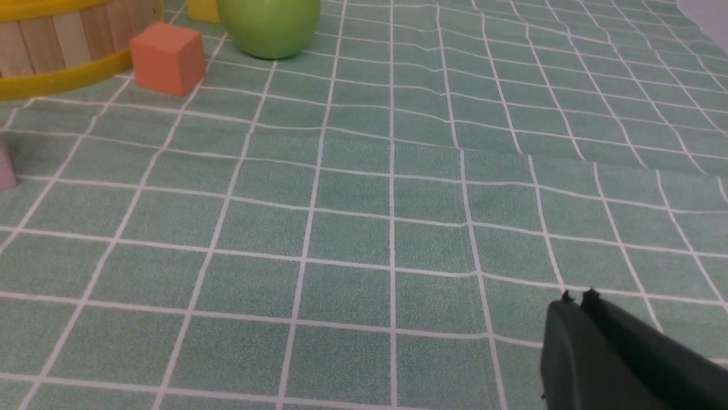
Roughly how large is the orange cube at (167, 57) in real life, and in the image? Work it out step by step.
True size: about 4.8 cm
Edge pixels: (161, 92), (173, 25)
Apparent size = sqrt((173 - 161)^2 + (92 - 25)^2) = 68 px
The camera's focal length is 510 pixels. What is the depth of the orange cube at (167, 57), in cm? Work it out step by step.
Distance = focal length * true size / apparent size = 510 * 4.8 / 68 = 36.0 cm
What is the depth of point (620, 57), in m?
0.531
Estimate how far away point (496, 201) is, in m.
0.334
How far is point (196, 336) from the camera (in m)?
0.236
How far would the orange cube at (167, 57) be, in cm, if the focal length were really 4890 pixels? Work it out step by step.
Distance = focal length * true size / apparent size = 4890 * 4.8 / 68 = 345.2 cm
